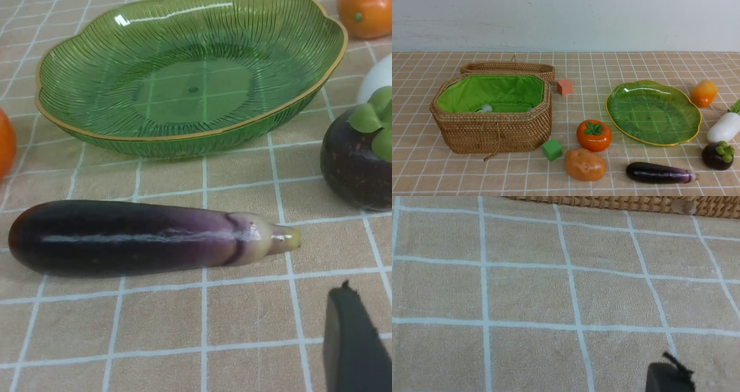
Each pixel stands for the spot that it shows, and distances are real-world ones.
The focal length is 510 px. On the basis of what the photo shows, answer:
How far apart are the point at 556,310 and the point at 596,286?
0.108 ft

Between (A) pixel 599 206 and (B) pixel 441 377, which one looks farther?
(A) pixel 599 206

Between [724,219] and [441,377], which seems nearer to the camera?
[441,377]

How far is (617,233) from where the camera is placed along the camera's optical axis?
1.070 feet

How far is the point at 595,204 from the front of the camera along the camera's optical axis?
1.091 ft

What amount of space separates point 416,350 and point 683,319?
0.146 m

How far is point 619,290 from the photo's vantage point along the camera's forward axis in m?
0.291

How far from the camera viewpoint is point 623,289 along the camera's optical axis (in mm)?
293

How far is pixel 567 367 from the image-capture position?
0.245 meters

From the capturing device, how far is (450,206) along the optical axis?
0.987ft

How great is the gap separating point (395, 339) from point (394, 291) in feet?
0.094

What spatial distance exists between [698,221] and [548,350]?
0.549 feet

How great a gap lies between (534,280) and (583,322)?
0.118 ft

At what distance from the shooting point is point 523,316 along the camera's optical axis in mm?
259

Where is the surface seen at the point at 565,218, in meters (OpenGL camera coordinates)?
(0.000, 0.047, -0.322)

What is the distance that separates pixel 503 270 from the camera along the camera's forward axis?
0.910 ft

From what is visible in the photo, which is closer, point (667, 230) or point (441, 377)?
point (441, 377)

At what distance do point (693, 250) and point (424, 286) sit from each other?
175 mm

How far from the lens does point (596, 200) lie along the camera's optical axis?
329 millimetres

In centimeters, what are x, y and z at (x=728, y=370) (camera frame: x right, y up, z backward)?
(8.2, -3.9, -27.2)

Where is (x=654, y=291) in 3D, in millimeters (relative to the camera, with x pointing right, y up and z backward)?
(51, 1, -299)
